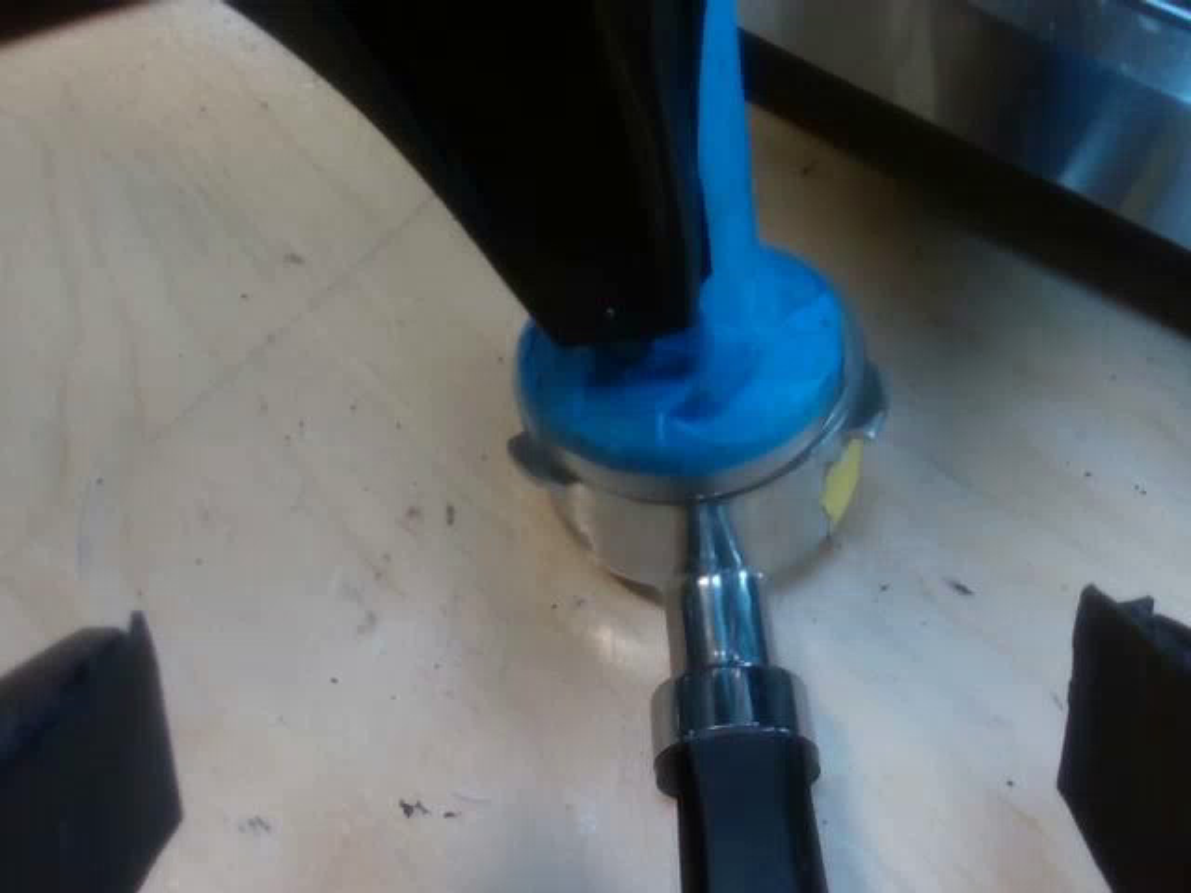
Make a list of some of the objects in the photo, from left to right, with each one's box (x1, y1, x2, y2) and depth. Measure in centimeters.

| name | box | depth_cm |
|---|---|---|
| metal portafilter | [510, 316, 886, 893] | 17.0 |
| stainless steel machine | [739, 0, 1191, 249] | 21.3 |

